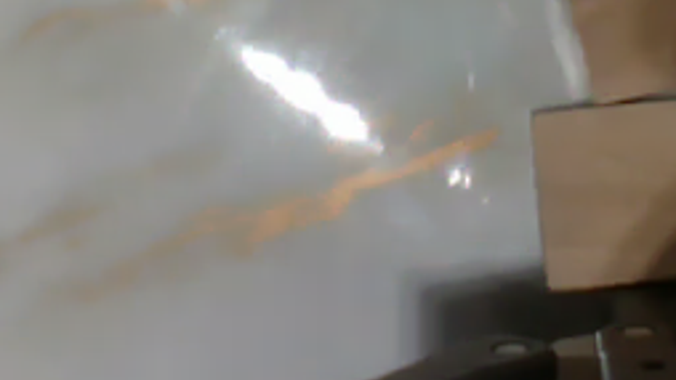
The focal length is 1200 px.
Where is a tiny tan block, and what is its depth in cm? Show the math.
Pixel: (626, 158)
Edge pixels: (621, 104), (638, 281)
Size in the image = sqrt((638 - 621)^2 + (281 - 104)^2) = 178 px
Actual size ≈ 2.8 cm
Distance = focal length * actual size / size in the image = 1200 * 2.8 / 178 = 18.9 cm
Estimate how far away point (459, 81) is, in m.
0.23
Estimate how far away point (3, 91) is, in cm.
23.8
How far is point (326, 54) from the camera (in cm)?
23.6
